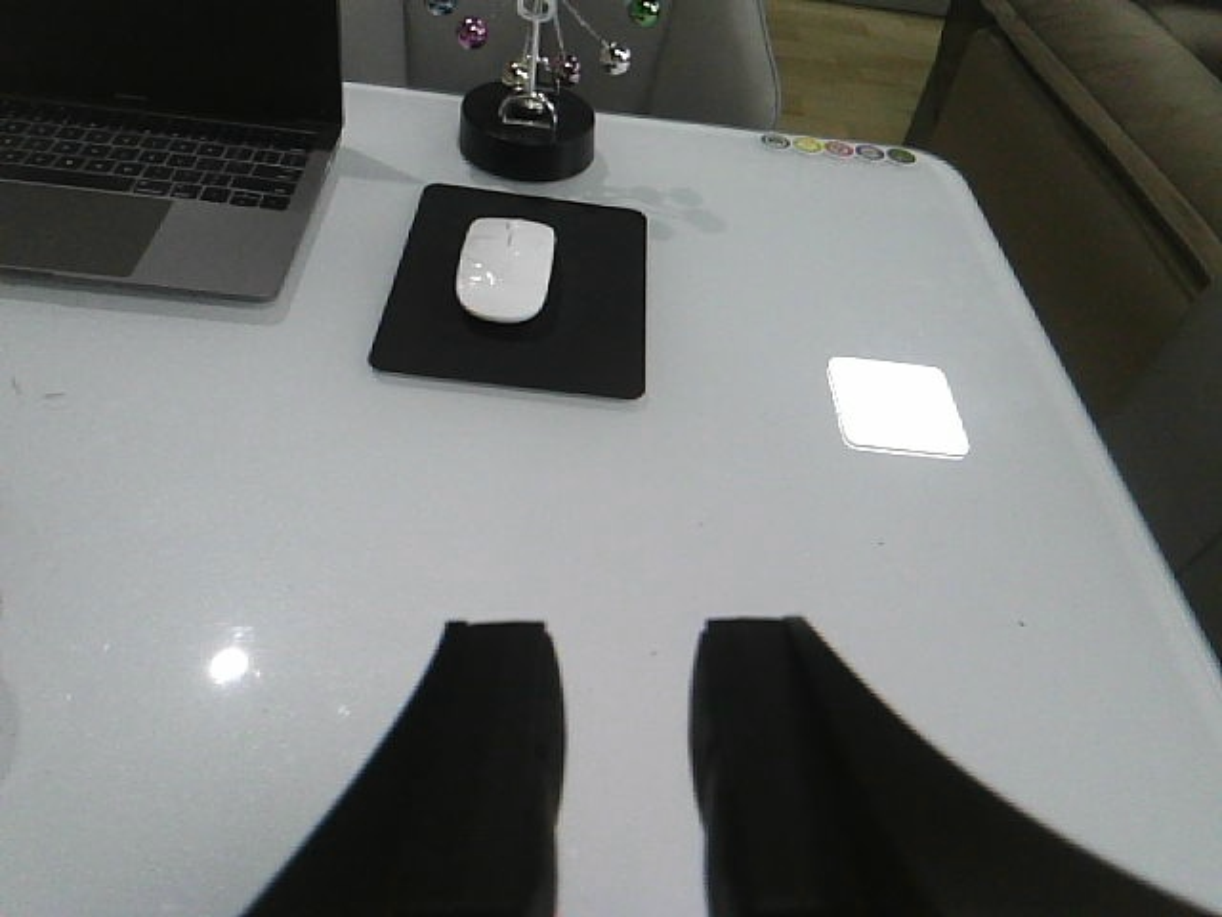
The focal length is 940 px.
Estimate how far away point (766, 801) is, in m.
0.084
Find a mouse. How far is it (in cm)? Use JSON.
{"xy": [503, 277], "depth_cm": 58.8}
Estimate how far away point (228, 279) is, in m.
0.573
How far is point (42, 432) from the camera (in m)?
0.483
